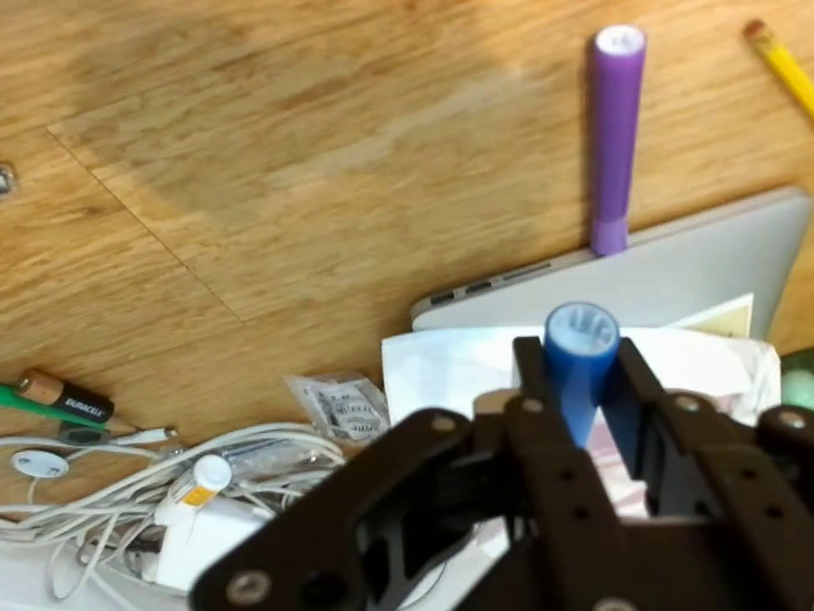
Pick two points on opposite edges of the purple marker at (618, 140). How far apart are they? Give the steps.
True size: about 1.9 cm
Edges: (588, 138), (635, 142)
Size in the image = sqrt((635 - 588)^2 + (142 - 138)^2) = 47 px
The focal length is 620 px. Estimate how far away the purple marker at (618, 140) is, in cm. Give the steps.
Distance = focal length * true size / size in the image = 620 * 1.9 / 47 = 25.1 cm
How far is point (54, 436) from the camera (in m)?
0.38
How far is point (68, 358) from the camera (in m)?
0.32
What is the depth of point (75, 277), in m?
0.27
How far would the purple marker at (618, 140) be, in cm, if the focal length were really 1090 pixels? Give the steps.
Distance = focal length * true size / size in the image = 1090 * 1.9 / 47 = 44.1 cm
